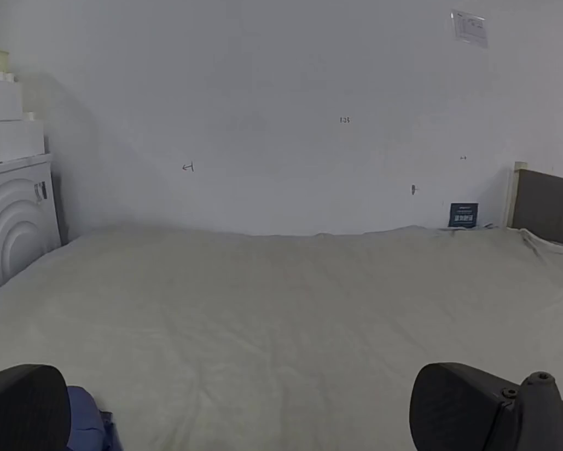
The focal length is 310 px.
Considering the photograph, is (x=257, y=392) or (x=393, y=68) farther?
(x=393, y=68)

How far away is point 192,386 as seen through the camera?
1.472 feet

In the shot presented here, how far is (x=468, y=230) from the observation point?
129.9 cm

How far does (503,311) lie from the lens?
2.157 feet

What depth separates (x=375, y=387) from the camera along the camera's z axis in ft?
1.526

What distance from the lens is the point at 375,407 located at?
0.423 meters

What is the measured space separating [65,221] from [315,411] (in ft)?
4.547

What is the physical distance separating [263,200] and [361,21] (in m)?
0.887

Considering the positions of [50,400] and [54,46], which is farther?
[54,46]

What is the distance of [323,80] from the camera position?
1175 millimetres

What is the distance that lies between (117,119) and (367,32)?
44.72 inches

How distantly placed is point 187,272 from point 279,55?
2.968 feet

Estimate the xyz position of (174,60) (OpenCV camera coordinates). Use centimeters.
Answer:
(-41.9, -67.5, 109.2)

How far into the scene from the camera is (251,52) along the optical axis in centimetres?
111.6

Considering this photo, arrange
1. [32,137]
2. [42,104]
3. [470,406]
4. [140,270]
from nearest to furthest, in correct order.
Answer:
[470,406] → [140,270] → [32,137] → [42,104]

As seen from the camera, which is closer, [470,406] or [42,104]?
[470,406]

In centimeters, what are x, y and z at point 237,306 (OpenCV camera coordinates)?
(-9.9, 18.6, 69.4)

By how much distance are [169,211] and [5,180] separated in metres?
0.682

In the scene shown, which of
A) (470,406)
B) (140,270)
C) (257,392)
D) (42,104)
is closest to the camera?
(470,406)

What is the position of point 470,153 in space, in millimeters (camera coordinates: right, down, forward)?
(922, -334, 1315)

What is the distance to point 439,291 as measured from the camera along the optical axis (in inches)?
30.60

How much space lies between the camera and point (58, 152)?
1.142 m

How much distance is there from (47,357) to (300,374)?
1.535 feet
